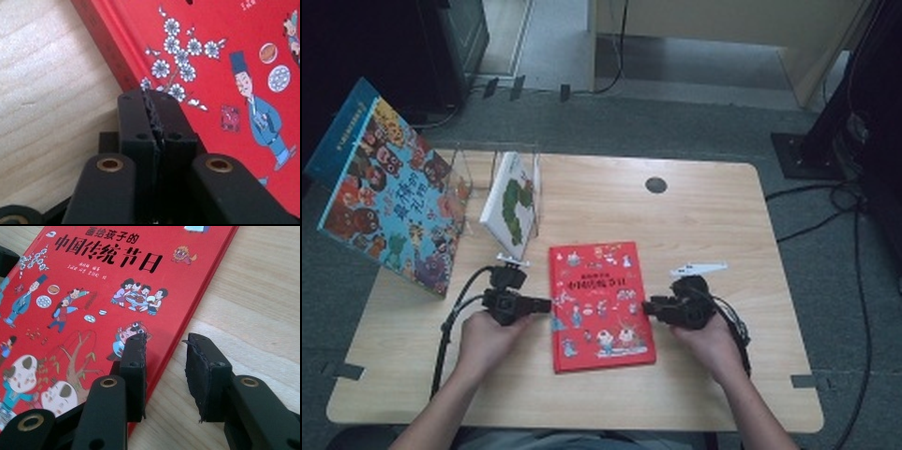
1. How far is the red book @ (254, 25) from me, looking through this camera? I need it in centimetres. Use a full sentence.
Measured from the camera, the red book @ (254, 25) is 13.5cm away.
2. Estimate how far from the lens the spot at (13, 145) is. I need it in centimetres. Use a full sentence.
The estimated depth of the spot at (13, 145) from the camera is 8.9cm.
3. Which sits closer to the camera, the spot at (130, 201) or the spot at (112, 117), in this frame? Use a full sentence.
Of the spot at (130, 201) and the spot at (112, 117), the lower depth value goes to the spot at (130, 201).
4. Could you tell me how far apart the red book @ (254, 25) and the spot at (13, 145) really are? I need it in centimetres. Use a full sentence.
The vector from the red book @ (254, 25) to the spot at (13, 145) has a length of 10.5cm.
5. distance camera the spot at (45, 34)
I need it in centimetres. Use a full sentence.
The z-distance from the camera to the spot at (45, 34) is 10.0cm.
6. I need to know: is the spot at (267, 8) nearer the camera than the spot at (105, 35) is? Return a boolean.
false
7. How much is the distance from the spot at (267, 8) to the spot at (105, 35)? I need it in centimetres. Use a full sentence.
The spot at (267, 8) and the spot at (105, 35) are 8.5cm apart.
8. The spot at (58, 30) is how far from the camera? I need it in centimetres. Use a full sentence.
Measured from the camera, the spot at (58, 30) is 10.3cm away.
